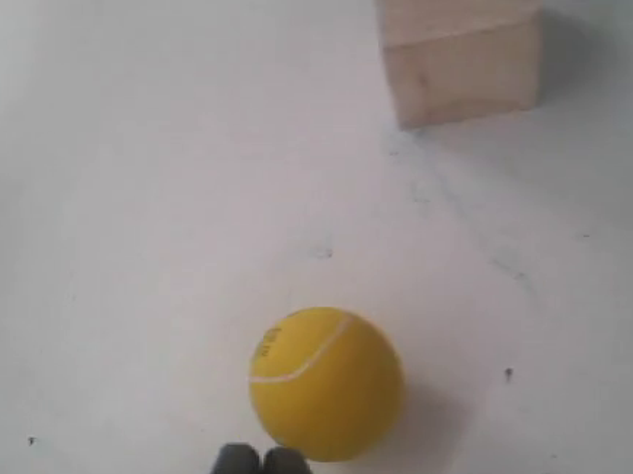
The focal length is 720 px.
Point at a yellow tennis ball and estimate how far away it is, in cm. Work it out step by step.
Pixel: (326, 374)
Edge pixels: (257, 349), (395, 418)
Span in pixels = sqrt((395 - 257)^2 + (418 - 349)^2) = 154 px
True span ≈ 5.5 cm
Depth = focal length * true span / span in pixels = 720 * 5.5 / 154 = 25.7 cm
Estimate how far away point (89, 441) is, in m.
0.337
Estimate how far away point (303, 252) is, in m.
0.332
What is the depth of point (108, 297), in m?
0.358
